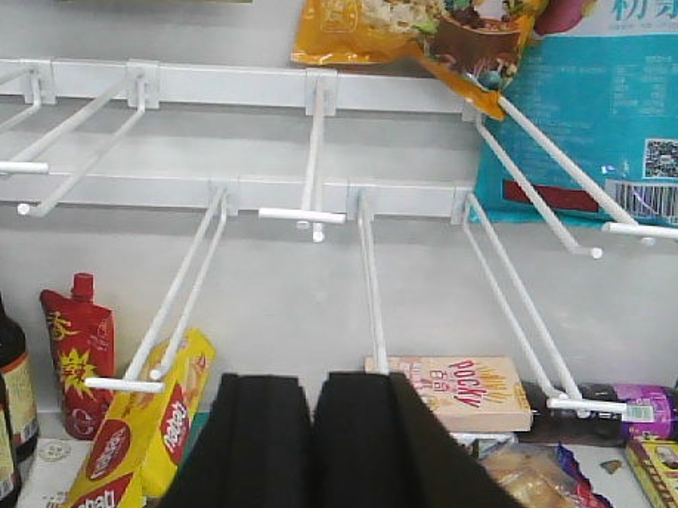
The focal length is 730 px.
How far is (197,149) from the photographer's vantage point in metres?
0.648

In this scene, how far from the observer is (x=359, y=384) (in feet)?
0.379

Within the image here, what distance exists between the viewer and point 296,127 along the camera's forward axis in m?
0.643

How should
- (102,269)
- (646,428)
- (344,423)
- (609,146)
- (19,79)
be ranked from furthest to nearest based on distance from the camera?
(646,428)
(102,269)
(19,79)
(609,146)
(344,423)

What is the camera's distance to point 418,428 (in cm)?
10.1

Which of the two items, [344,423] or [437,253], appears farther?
[437,253]

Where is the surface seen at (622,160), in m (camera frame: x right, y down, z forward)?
(0.208, -0.069, 0.544)

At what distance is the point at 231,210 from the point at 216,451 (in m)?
0.563

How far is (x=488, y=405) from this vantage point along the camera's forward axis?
2.285 feet

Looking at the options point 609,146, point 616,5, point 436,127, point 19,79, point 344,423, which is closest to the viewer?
point 344,423

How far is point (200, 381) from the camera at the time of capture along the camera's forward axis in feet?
2.292

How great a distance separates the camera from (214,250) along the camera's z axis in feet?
2.292

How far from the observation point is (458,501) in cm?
8.3

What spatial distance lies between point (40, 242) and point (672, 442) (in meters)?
0.650

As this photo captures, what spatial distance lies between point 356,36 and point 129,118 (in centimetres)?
19.9

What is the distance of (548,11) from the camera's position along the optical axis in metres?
0.523

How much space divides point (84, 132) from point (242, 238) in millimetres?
173

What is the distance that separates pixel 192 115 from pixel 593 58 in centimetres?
32.9

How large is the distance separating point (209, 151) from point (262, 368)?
0.796 ft

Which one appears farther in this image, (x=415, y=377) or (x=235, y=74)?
(x=415, y=377)

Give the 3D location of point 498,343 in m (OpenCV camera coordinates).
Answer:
(0.163, 0.092, 0.758)

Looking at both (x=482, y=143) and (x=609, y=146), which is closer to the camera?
(x=609, y=146)

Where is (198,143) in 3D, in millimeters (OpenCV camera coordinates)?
(-126, -99, 646)
